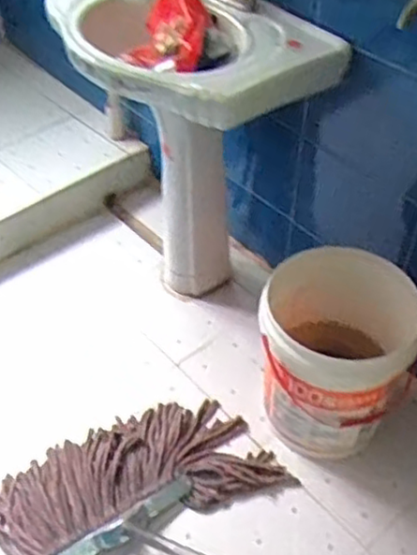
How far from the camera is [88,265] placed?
6.429ft

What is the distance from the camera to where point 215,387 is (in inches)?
64.62

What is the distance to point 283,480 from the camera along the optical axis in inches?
55.73

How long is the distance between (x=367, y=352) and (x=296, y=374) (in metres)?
0.310

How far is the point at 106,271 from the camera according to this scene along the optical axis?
6.343ft

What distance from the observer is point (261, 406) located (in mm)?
1564

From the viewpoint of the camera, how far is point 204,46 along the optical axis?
1.385 metres

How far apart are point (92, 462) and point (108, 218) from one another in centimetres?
89.2

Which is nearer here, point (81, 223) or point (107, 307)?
point (107, 307)

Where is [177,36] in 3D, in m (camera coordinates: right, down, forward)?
(-0.066, -0.512, 1.427)

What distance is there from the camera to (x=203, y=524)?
135.1 cm

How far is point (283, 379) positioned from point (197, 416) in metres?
0.314

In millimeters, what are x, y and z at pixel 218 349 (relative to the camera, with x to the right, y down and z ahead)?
(26, 186, 1719)

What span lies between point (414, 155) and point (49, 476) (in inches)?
41.07

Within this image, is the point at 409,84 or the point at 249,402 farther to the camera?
the point at 249,402

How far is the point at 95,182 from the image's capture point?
6.902 feet

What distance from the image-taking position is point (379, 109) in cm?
138.7

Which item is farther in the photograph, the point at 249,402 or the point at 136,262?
the point at 136,262

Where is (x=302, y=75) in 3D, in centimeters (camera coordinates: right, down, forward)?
(17.3, -37.3, 123.6)

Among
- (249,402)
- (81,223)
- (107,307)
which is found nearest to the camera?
(249,402)

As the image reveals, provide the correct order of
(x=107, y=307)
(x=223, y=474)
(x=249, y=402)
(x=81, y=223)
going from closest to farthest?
(x=223, y=474)
(x=249, y=402)
(x=107, y=307)
(x=81, y=223)

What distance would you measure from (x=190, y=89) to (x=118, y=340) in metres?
0.736

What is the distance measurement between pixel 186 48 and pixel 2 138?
1134 millimetres
